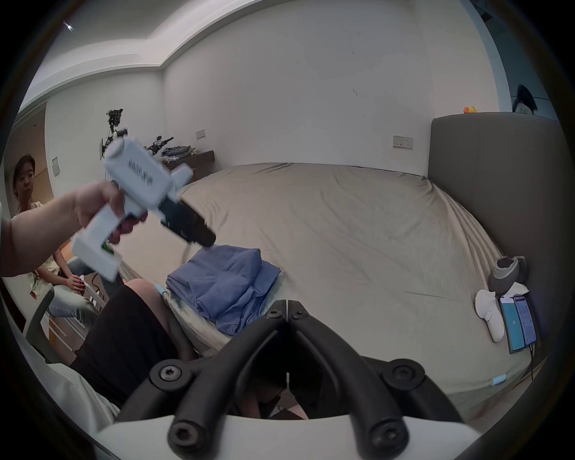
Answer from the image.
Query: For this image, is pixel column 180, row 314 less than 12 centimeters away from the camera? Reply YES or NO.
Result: NO
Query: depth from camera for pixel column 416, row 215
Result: 52.4 centimeters
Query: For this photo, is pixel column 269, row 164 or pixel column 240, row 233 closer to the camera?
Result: Pixel column 240, row 233
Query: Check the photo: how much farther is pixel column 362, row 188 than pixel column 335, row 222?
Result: 27.0 centimeters
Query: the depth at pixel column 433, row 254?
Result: 34.2 centimeters
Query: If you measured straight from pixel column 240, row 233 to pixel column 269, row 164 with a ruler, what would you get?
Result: 117.2 centimeters
